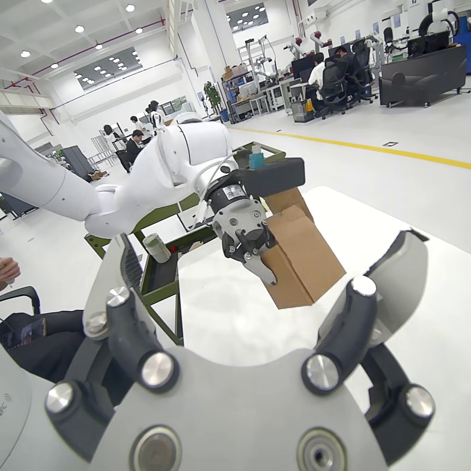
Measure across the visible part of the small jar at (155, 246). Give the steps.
Actual span ≈ 14.6 cm
Endpoints: (147, 235), (166, 261)
Span in the image = √((166 - 147)² + (261 - 235)²) = 32 px
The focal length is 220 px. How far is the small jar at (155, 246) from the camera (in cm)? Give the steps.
Distance = focal length · actual span / span in the image = 220 · 14.6 / 32 = 100.4 cm
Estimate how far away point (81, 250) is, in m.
2.65
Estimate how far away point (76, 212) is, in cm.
43.4
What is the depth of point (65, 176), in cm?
40.7
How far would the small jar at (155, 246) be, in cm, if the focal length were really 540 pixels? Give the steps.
Distance = focal length · actual span / span in the image = 540 · 14.6 / 32 = 246.4 cm
